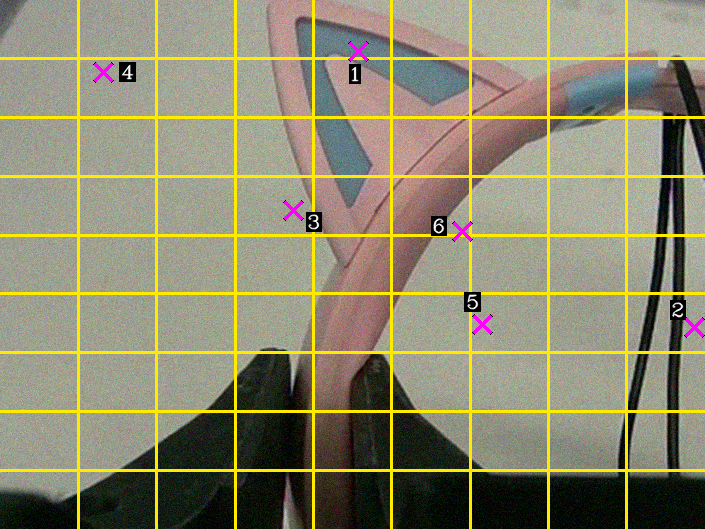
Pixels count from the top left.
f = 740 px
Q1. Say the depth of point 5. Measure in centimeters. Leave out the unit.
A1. 42.7

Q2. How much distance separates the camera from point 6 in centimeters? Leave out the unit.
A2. 45.7

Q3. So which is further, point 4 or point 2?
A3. point 4

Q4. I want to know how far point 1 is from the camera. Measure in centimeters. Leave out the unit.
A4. 14.4

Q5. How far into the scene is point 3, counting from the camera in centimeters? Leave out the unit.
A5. 47.6

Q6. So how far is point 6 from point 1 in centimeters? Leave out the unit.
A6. 32.1

